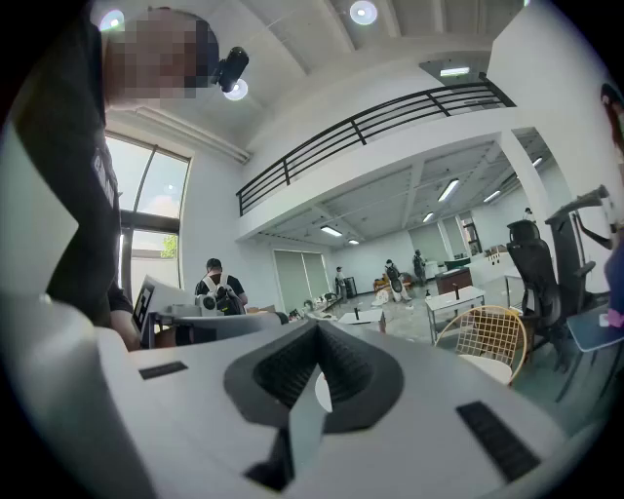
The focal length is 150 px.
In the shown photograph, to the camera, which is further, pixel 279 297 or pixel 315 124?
pixel 279 297

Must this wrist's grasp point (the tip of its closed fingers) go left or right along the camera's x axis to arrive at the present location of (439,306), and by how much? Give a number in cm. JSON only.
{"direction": "right", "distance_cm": 148.1}

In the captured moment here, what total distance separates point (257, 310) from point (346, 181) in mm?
2762

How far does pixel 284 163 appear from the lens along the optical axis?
9.234 ft

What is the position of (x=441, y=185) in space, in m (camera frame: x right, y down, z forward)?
(3.232, -1.588, 2.945)

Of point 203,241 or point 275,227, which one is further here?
point 275,227

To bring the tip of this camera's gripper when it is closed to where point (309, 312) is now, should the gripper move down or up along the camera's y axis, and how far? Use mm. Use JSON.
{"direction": "down", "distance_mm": 2185}

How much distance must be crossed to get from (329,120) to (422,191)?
284.3 centimetres

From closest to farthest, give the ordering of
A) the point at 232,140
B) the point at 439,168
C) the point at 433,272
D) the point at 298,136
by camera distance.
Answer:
1. the point at 439,168
2. the point at 298,136
3. the point at 232,140
4. the point at 433,272

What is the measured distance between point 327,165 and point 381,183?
4.084ft

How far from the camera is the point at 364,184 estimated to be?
2623mm

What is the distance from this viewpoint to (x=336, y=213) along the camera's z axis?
3714 millimetres

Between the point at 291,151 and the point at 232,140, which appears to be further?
the point at 232,140

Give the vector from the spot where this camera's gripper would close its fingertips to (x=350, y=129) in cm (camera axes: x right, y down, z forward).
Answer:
(62.5, -215.3, 206.0)

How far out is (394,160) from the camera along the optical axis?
65.61 inches

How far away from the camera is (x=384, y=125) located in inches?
74.86

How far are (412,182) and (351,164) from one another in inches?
60.12

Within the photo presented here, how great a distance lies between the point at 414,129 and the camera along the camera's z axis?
4.961 ft

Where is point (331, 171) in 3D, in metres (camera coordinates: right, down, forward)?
(0.235, -1.169, 2.102)

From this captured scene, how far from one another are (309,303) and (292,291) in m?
0.92

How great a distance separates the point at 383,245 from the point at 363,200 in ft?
11.44

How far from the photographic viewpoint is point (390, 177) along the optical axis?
2.47m

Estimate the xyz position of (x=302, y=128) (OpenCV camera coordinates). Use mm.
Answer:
(-289, -2665, 2758)

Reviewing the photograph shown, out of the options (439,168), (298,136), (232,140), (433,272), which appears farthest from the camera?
(433,272)

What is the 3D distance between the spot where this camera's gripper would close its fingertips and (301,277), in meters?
5.34

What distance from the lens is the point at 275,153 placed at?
3118mm

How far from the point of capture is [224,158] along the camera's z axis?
3408 mm
